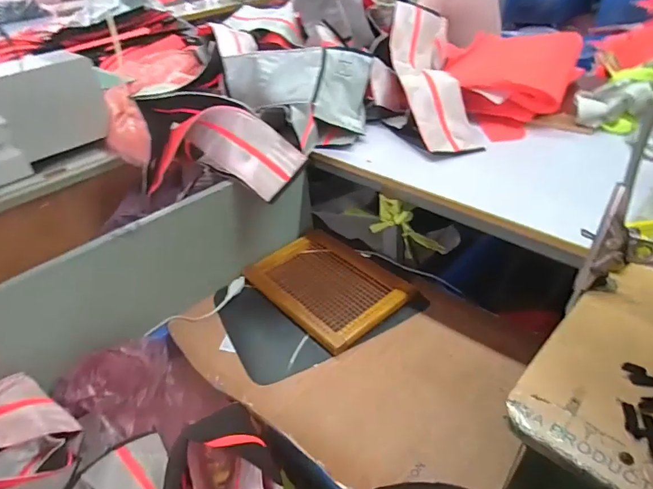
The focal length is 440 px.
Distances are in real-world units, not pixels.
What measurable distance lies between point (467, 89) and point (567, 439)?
826mm

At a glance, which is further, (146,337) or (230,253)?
(230,253)

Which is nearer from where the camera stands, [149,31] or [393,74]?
[393,74]

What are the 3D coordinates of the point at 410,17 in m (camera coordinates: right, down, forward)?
(0.221, -0.593, 1.144)

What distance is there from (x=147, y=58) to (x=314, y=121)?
37.88 inches

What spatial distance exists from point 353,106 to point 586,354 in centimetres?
80.1

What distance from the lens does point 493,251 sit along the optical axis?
109.6 centimetres

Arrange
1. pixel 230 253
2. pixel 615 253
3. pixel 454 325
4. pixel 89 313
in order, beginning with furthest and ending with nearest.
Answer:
pixel 230 253, pixel 454 325, pixel 89 313, pixel 615 253

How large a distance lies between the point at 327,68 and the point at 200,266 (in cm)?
56.1

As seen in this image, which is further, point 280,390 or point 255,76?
point 255,76

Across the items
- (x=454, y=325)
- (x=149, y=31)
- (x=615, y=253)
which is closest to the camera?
(x=615, y=253)

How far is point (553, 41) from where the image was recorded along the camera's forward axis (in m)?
1.173

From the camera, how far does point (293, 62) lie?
3.214ft

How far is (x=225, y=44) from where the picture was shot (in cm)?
125.4

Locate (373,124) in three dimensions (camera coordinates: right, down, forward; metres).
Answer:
(0.117, -0.301, 1.096)

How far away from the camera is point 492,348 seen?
2.697 feet

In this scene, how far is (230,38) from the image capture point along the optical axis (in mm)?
1277

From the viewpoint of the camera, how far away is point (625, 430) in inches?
17.28

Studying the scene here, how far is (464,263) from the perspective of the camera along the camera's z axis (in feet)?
3.837

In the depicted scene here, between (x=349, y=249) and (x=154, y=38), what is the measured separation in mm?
1367

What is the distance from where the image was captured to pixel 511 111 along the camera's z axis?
3.360 ft

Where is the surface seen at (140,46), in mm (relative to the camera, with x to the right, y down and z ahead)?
(-745, -791, 1729)

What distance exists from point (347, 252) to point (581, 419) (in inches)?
25.67
